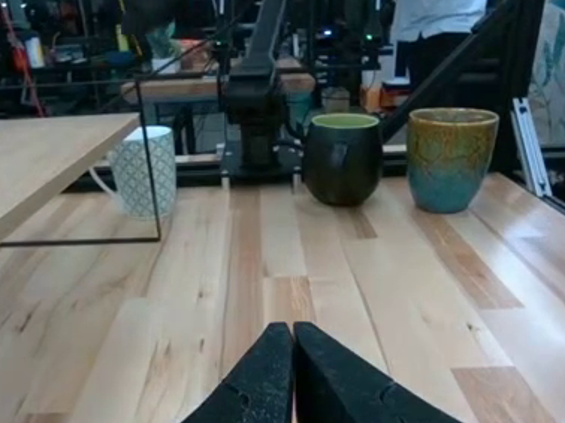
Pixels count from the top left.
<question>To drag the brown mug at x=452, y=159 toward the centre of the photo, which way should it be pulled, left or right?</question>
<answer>Left</answer>
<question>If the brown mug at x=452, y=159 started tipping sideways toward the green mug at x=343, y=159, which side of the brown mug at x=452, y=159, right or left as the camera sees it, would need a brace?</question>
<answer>Left</answer>
